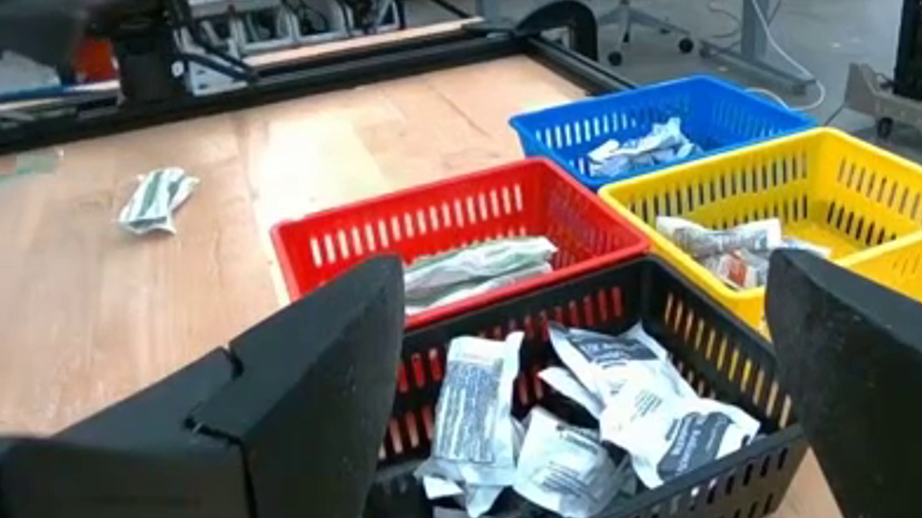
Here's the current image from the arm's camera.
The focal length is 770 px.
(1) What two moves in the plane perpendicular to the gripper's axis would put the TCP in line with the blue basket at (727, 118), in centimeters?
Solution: right 13.3 centimeters; down 10.0 centimeters
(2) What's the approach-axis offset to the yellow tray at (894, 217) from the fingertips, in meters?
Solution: 0.257 meters
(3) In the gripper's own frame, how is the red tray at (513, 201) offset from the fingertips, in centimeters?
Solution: left 0.8 centimeters; down 11.7 centimeters; forward 29.0 centimeters
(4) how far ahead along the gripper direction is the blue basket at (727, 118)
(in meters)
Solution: 0.383 meters
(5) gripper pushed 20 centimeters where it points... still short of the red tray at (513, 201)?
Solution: yes
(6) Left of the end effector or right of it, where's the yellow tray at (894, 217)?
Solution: right
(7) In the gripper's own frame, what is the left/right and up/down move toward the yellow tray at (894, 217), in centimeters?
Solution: right 18.6 centimeters; down 11.2 centimeters
